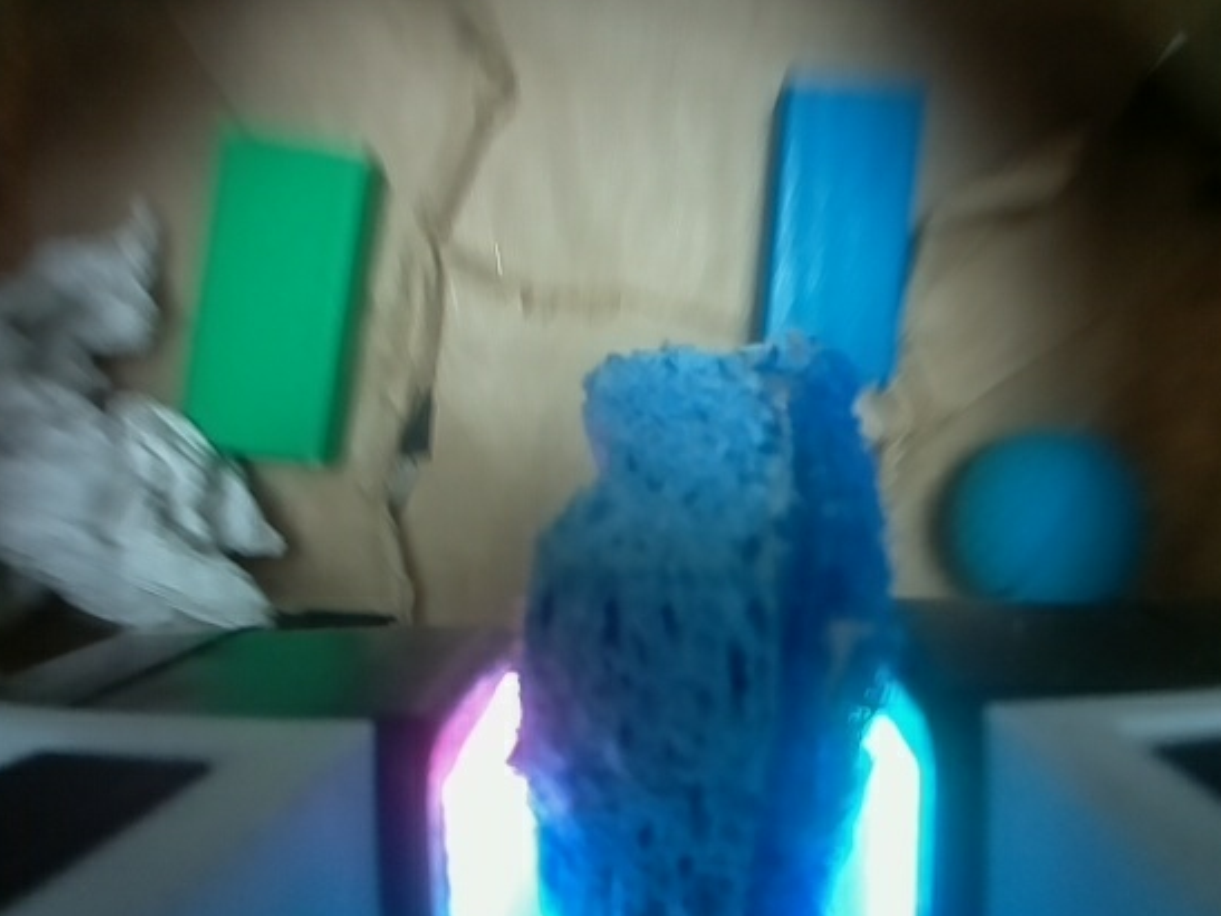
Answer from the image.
Using top-left origin pixel coordinates, which of the green block at pixel [293, 211] or the teal dimpled ball has the minimum vertical coordinate?
A: the green block
B: the teal dimpled ball

A: the green block

Put a dot at the midpoint of the teal dimpled ball and the green block at pixel [293, 211]: is the green block at pixel [293, 211] to the dot's left or right?
A: left
B: right

A: left

Is the horizontal gap from the teal dimpled ball to the right edge bigger than half the image width?
A: no
B: yes

A: no

Counting pixel rows from the top of the image, which of the green block at pixel [293, 211] or the teal dimpled ball has the lower row index?
A: the teal dimpled ball
B: the green block

B: the green block

